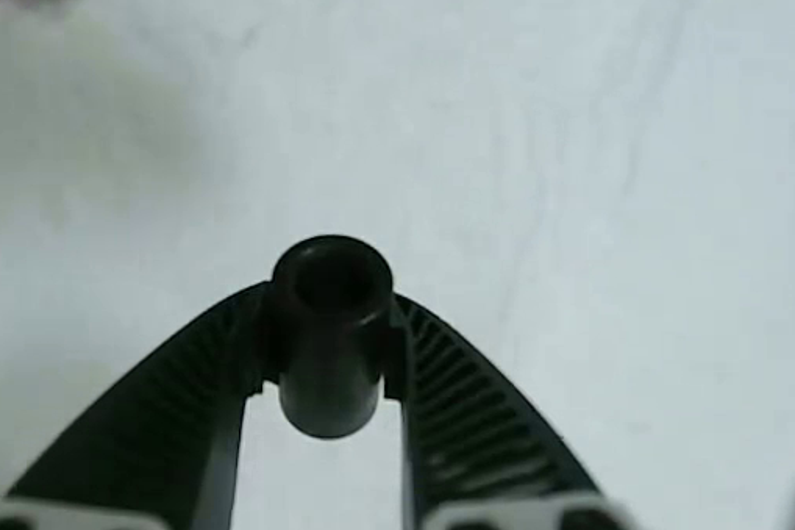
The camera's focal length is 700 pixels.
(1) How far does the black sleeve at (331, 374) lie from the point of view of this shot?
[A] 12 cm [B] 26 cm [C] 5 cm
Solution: A
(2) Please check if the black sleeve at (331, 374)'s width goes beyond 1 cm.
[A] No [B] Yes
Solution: B
